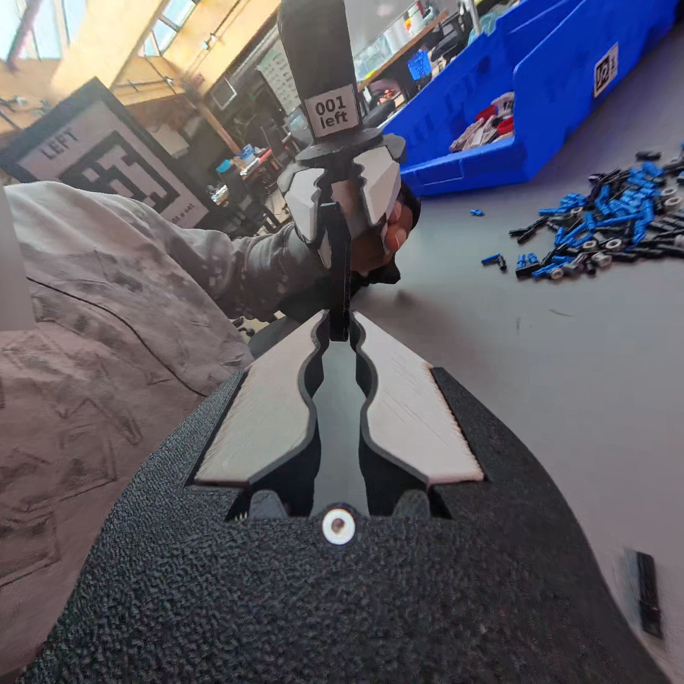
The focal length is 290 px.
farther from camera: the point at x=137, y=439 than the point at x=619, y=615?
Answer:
yes
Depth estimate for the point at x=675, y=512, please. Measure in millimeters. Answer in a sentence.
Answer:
Its depth is about 110 mm.
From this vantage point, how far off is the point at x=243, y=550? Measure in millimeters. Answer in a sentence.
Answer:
Its depth is about 48 mm.
